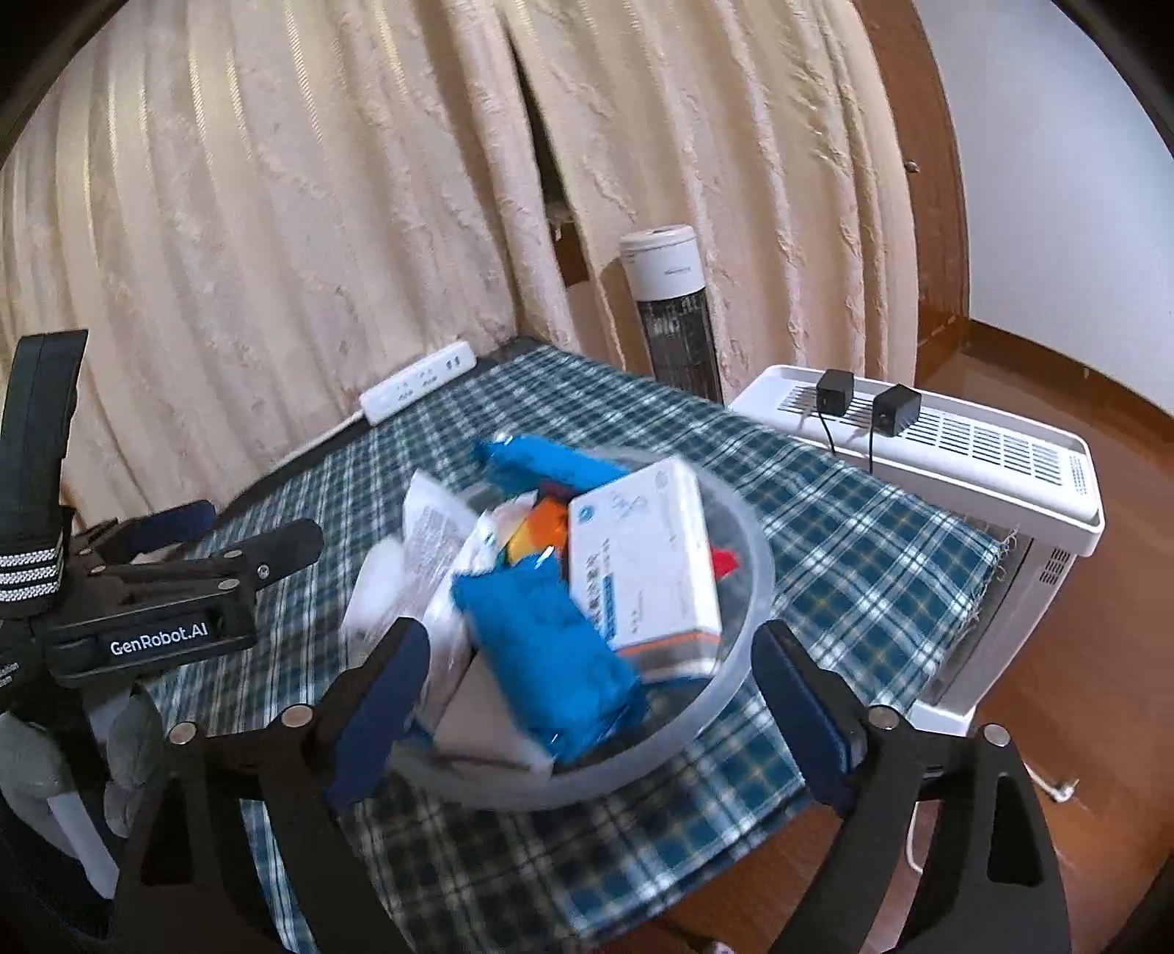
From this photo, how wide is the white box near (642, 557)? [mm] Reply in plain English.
Maybe 67 millimeters.
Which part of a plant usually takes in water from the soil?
The roots
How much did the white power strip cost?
I can't tell the price of the power strip from the photo.
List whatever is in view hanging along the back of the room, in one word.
Curtains
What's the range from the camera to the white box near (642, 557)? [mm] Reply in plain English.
That's 192 millimeters.
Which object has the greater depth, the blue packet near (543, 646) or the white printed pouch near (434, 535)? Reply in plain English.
The more distant is the white printed pouch.
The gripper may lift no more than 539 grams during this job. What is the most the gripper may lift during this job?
The gripper may lift no more than 539 grams.
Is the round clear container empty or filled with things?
Filled with things
